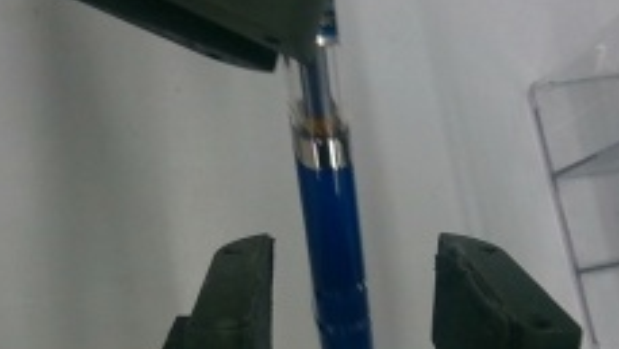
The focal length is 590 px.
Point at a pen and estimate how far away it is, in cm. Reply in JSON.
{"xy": [320, 131], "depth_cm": 11.0}
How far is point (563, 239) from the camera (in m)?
0.24
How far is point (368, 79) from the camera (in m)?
0.24
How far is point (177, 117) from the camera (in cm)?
22.6
